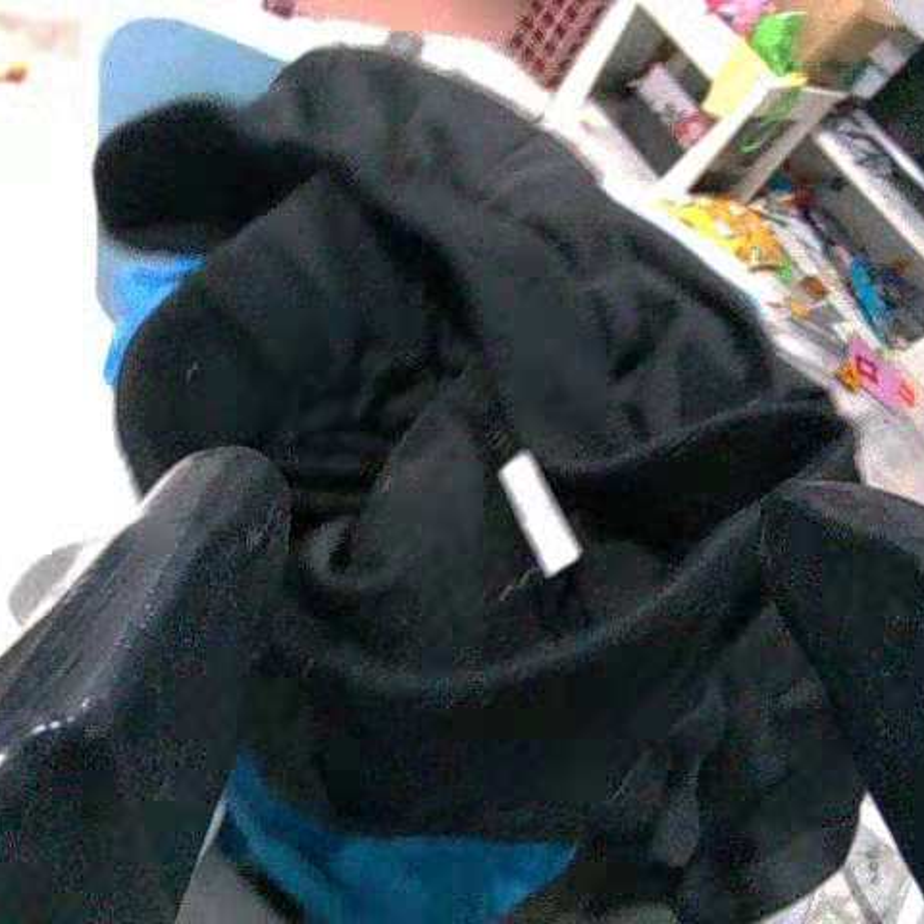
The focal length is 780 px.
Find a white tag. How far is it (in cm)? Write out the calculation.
Position in the image: (538, 514)
Edges: (511, 459), (566, 569)
Size in pixels = sqrt((566 - 511)^2 + (569 - 459)^2) = 123 px
Real size ≈ 3.0 cm
Depth = focal length * real size / size in pixels = 780 * 3.0 / 123 = 19.0 cm
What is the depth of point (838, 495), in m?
0.091
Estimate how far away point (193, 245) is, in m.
0.243
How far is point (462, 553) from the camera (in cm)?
19.0
